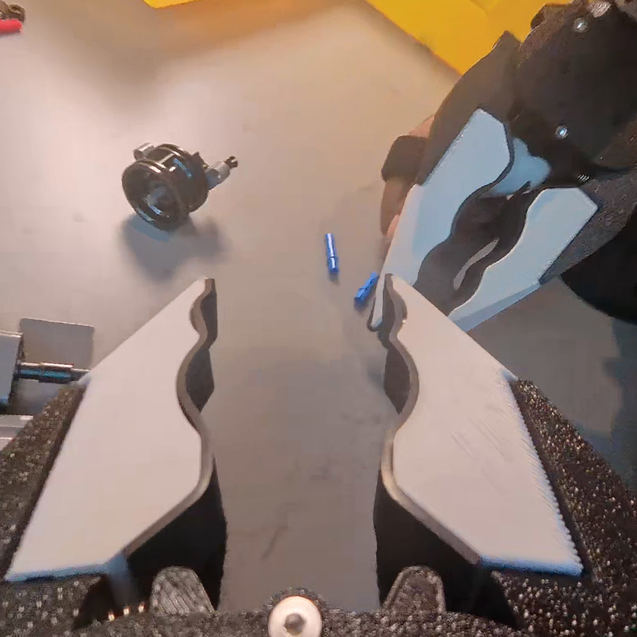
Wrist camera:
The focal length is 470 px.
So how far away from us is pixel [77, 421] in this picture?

3.2 in

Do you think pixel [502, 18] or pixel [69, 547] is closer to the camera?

Pixel [69, 547]

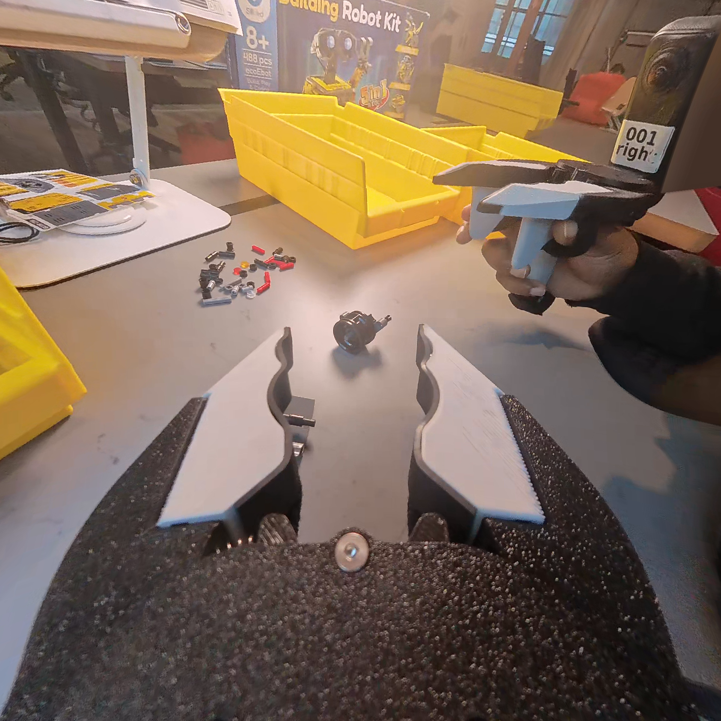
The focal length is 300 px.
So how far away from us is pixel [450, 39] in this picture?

27.6 in

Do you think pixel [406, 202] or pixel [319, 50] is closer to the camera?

Pixel [406, 202]

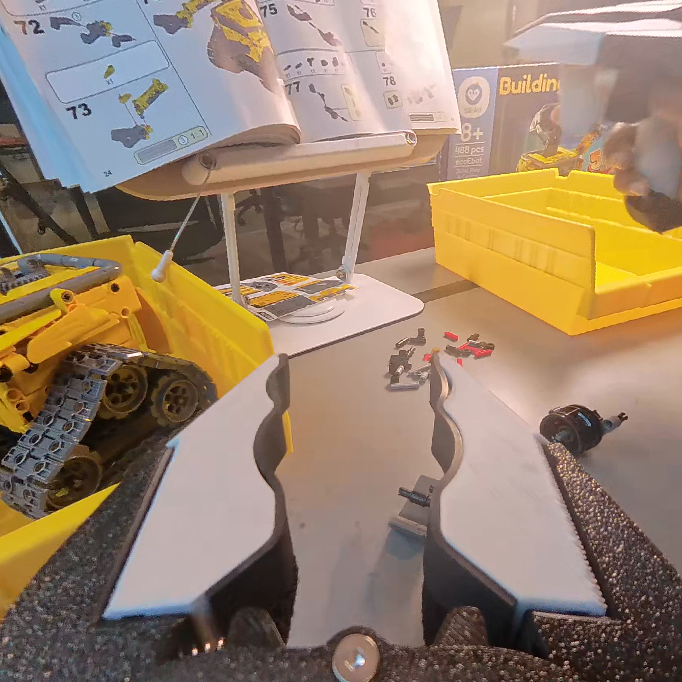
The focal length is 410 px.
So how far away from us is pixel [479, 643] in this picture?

2.0 in

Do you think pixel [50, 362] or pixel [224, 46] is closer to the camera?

Pixel [50, 362]

